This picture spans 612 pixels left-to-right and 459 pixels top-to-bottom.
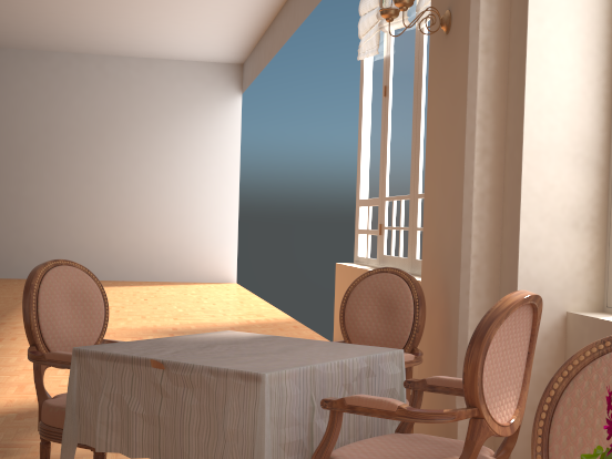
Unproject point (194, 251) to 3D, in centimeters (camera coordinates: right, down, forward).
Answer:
(-202, 40, 1794)

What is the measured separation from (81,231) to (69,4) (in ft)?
16.6

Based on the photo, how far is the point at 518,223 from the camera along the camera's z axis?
3.63m

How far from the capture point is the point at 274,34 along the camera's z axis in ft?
45.7

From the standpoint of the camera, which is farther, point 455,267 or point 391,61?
point 391,61

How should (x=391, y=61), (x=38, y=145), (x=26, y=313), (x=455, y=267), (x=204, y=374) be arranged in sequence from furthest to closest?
(x=38, y=145) > (x=391, y=61) > (x=455, y=267) > (x=26, y=313) > (x=204, y=374)

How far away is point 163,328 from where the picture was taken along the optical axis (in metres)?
10.0

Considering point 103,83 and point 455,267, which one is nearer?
point 455,267

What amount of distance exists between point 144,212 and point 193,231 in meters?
0.93

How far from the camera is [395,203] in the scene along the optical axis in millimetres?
6786

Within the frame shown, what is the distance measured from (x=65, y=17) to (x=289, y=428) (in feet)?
41.7

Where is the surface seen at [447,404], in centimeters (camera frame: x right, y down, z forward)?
(57, 70, 391)

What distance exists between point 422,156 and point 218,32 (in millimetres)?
9606

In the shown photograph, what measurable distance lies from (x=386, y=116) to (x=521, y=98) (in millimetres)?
3449

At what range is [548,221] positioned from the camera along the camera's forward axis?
364 centimetres

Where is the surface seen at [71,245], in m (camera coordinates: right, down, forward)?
(-4.14, 0.29, 17.58)

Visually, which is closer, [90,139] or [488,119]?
[488,119]

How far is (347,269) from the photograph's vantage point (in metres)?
7.49

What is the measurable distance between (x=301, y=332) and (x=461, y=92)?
6455 millimetres

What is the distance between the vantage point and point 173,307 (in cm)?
1253

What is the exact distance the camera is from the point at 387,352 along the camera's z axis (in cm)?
326

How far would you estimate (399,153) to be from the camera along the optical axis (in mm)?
6712

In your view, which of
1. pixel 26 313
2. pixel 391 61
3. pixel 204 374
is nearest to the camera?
pixel 204 374
